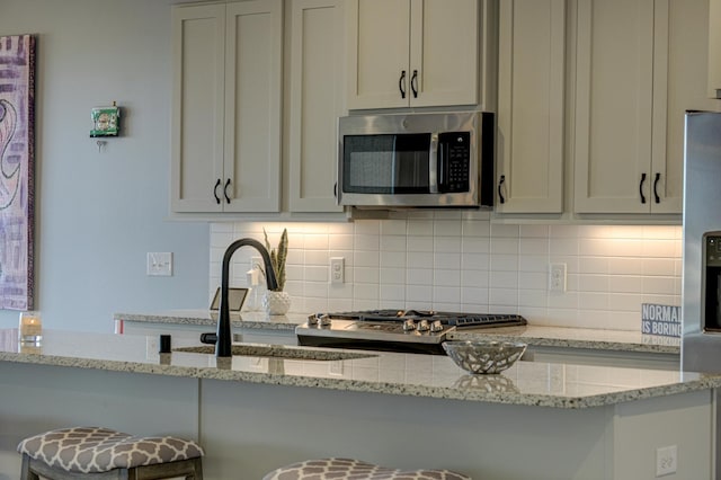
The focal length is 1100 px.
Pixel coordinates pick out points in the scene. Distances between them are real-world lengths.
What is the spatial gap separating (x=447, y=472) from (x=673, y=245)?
7.33 feet

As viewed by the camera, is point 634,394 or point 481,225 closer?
point 634,394

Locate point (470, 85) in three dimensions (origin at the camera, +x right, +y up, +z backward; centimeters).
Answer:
(46, 65, -461)

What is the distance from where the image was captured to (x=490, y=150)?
4.61 m

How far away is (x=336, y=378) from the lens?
2.81 meters

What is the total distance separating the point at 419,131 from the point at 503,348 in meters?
1.98

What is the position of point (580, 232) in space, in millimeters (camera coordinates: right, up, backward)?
(952, 32, -4750)

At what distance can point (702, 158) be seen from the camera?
151 inches

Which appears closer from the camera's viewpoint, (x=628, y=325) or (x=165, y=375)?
(x=165, y=375)

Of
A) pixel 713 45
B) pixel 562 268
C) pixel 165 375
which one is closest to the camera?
pixel 165 375

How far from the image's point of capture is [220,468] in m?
3.19

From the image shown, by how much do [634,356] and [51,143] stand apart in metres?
3.58

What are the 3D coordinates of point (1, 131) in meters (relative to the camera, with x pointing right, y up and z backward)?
(-2.04, 0.62, -6.25)

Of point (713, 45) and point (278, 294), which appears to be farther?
point (278, 294)

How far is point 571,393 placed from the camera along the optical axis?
2.55 meters

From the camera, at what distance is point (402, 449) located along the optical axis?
291 centimetres

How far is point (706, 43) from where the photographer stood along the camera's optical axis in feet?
13.7

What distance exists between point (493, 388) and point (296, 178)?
2.59 m

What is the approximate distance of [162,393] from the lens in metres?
3.30

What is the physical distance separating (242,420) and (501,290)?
6.69 feet

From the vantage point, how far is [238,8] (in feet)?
17.1

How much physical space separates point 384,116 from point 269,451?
6.77 feet

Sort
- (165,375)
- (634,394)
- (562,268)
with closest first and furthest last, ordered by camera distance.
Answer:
(634,394) < (165,375) < (562,268)
